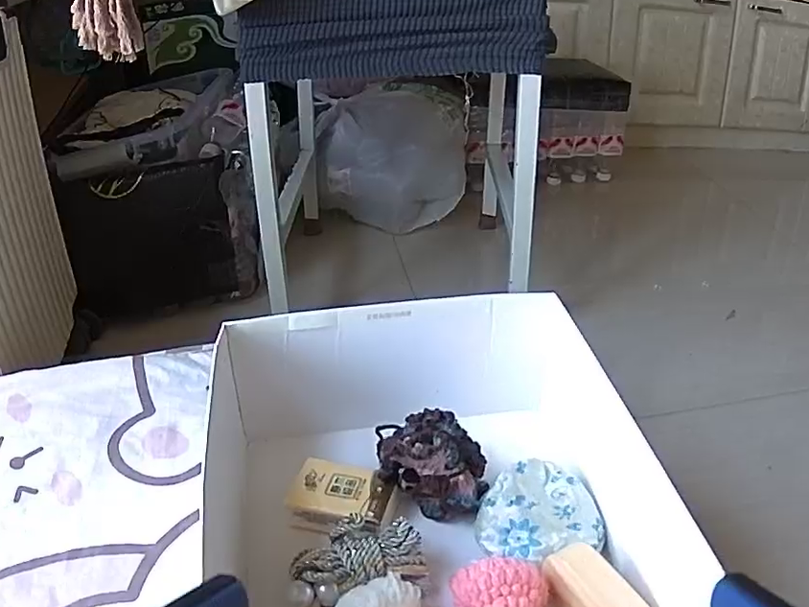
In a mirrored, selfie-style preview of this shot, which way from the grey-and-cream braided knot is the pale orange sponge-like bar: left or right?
left
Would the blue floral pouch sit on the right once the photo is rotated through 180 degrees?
no
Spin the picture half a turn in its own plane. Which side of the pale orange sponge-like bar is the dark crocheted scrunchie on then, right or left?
right
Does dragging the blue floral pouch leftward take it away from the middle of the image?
no
